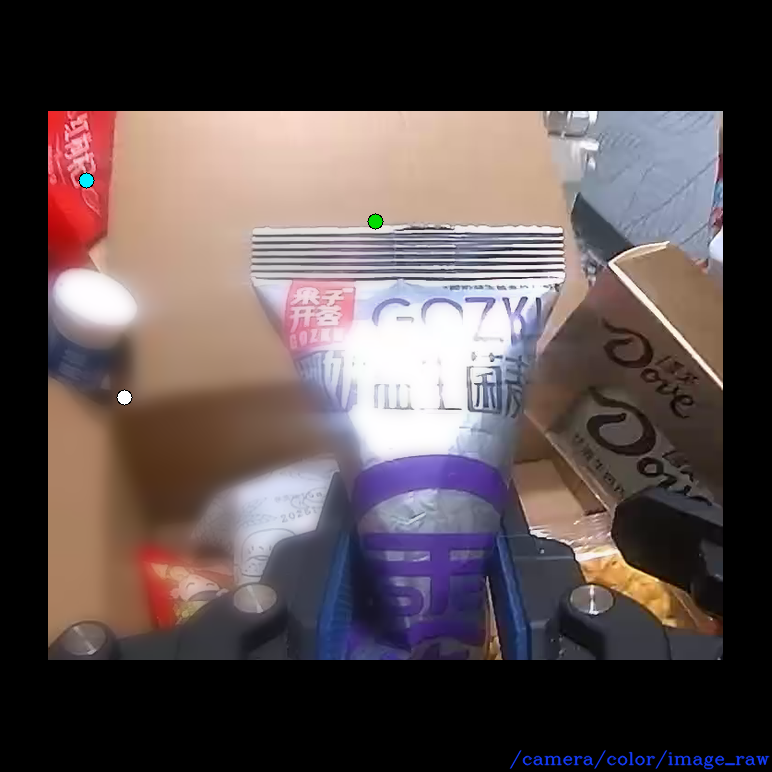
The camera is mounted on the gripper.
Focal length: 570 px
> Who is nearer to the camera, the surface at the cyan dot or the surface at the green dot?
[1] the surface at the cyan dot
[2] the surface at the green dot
2
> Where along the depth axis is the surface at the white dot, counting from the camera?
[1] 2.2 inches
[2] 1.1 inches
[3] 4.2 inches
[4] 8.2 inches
4
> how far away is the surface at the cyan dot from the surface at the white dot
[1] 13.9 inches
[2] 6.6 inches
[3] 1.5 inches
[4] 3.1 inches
2
